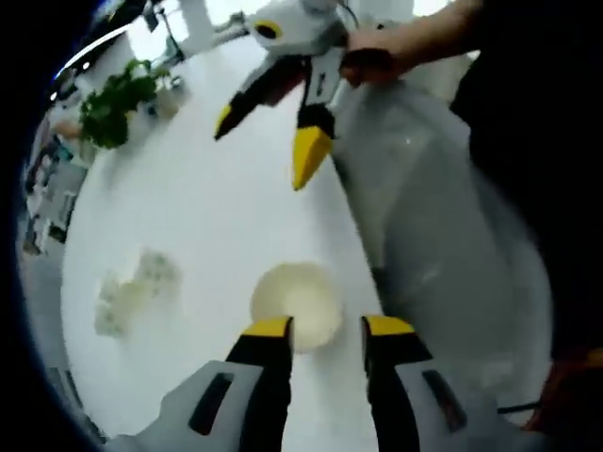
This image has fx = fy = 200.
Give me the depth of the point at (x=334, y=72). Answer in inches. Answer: Around 4.9 in
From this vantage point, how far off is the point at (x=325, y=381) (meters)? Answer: Around 0.193 m
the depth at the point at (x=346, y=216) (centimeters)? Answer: Around 27.4 cm
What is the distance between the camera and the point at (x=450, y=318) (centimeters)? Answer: Around 17.0 cm
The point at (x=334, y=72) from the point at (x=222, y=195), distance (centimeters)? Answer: Around 25.4 cm
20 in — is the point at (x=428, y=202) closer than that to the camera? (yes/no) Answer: Yes
